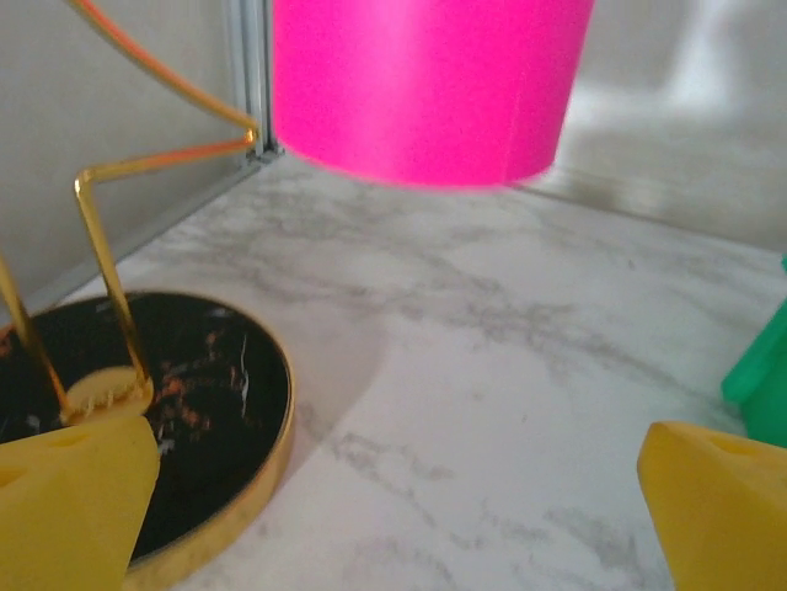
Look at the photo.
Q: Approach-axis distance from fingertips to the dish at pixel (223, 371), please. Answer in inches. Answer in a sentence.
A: The along-axis distance from the fingertips to the dish at pixel (223, 371) works out to 4.1 in.
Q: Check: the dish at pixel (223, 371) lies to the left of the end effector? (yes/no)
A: yes
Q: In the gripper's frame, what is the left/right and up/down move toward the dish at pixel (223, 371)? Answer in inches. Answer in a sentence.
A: To center the dish at pixel (223, 371) on the tool axis, the gripper moves 3.2 in left and 2.7 in down.
